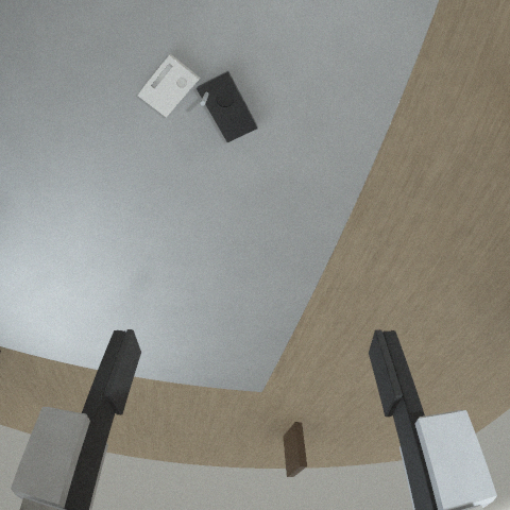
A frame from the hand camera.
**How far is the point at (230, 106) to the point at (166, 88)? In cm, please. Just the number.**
8

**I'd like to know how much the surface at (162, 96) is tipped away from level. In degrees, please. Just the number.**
0

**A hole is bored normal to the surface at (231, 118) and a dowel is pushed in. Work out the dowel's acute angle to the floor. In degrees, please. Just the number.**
90

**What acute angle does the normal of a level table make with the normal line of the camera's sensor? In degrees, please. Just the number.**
39

